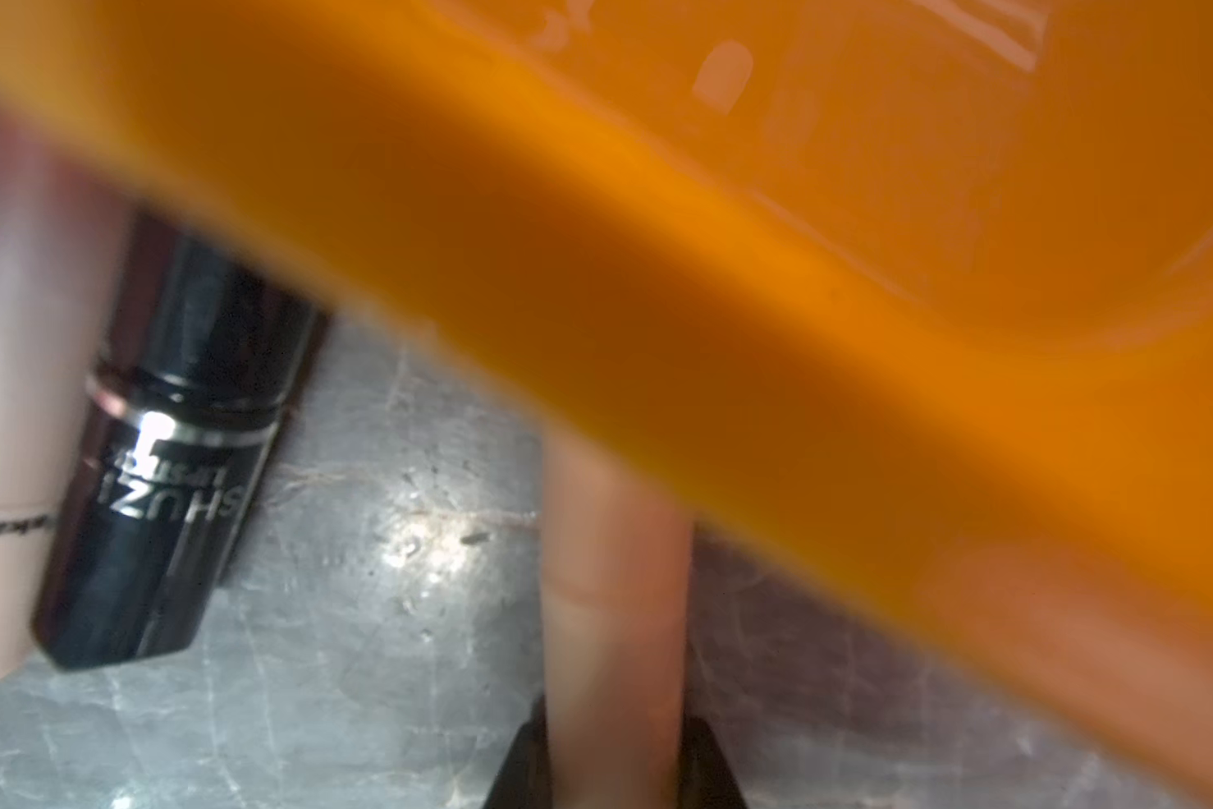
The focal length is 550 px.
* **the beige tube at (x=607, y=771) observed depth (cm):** 8
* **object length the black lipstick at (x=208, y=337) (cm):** 5
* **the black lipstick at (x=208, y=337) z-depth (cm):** 6
